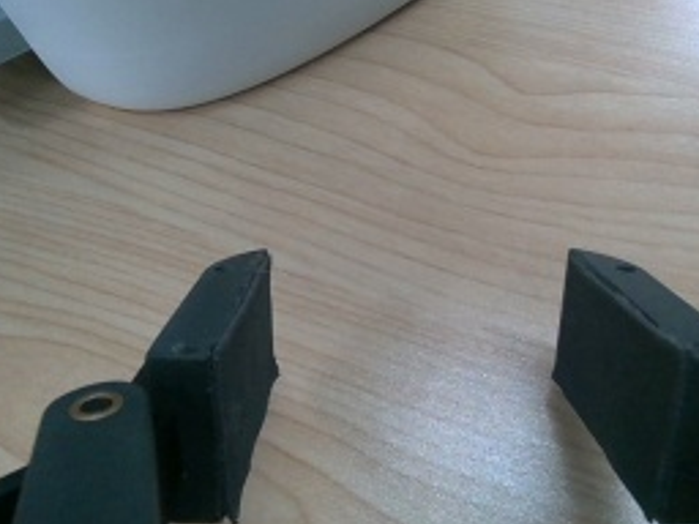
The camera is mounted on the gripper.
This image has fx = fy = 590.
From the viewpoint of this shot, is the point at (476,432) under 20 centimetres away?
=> Yes.
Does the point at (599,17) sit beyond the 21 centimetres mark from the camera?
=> No.
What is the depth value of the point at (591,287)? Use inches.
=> 3.3 inches.
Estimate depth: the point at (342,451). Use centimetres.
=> 11.0 centimetres.
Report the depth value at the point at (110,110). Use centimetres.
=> 17.6 centimetres.
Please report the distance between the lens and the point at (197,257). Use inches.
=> 5.5 inches.
